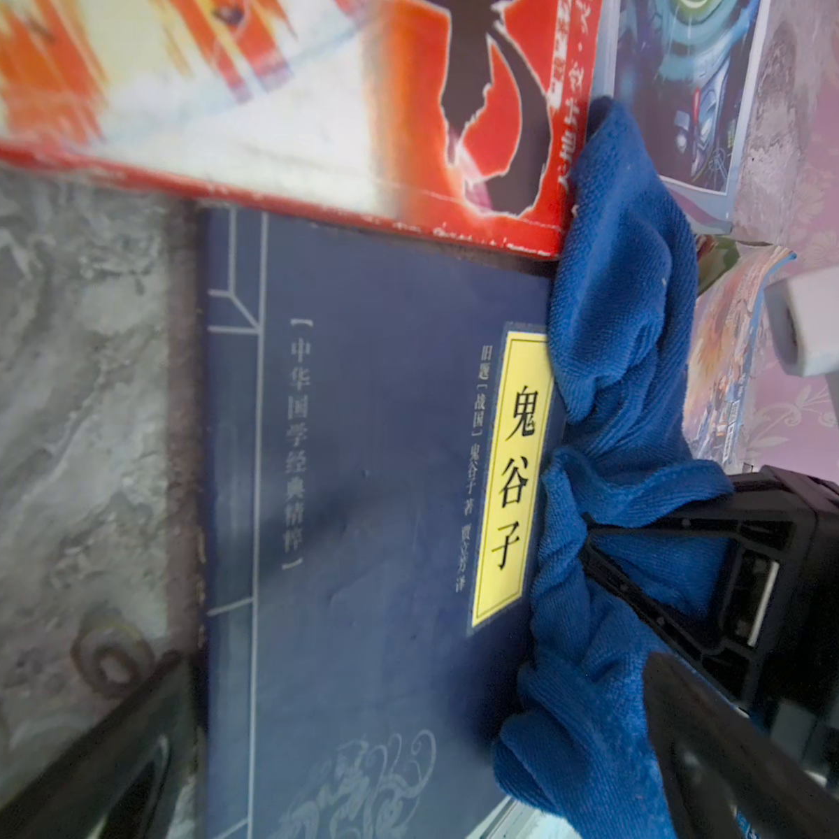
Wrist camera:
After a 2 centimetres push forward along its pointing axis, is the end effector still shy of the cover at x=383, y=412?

yep

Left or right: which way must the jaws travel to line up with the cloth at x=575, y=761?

right

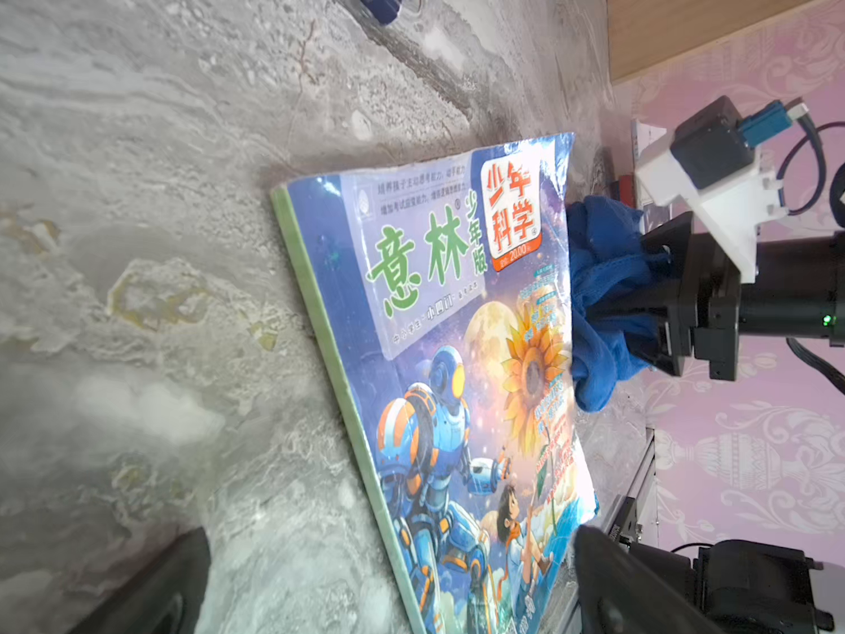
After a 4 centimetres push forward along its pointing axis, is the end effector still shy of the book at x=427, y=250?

yep

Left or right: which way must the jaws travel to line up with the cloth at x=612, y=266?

right

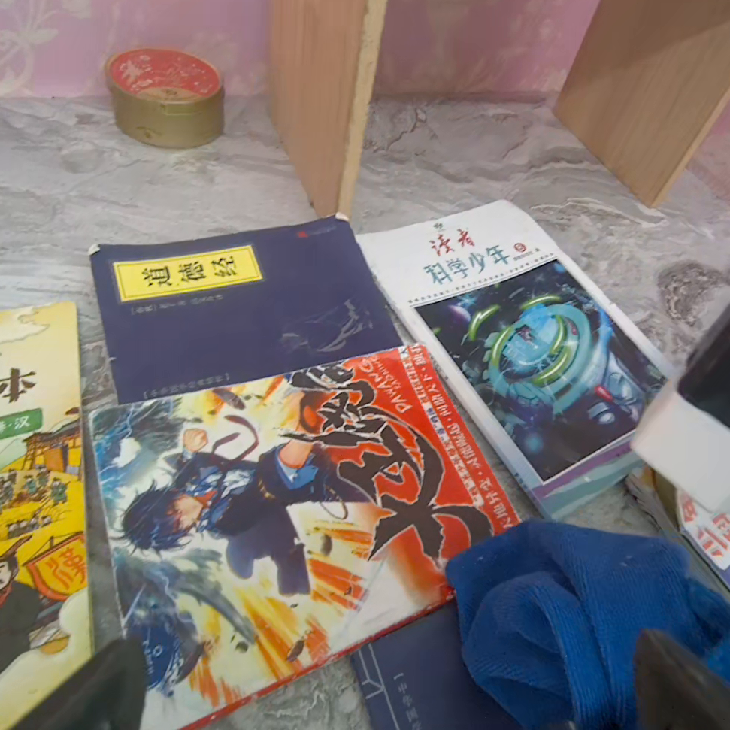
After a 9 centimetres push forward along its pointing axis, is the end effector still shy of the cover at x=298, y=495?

yep

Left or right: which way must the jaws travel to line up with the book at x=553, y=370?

right

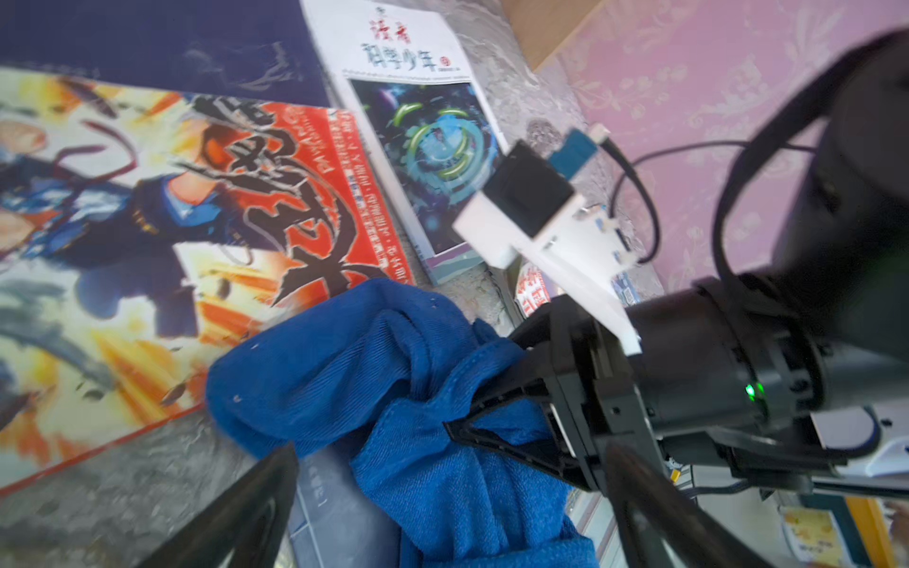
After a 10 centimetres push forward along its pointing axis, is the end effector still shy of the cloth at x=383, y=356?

nope

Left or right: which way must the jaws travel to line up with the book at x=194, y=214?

left

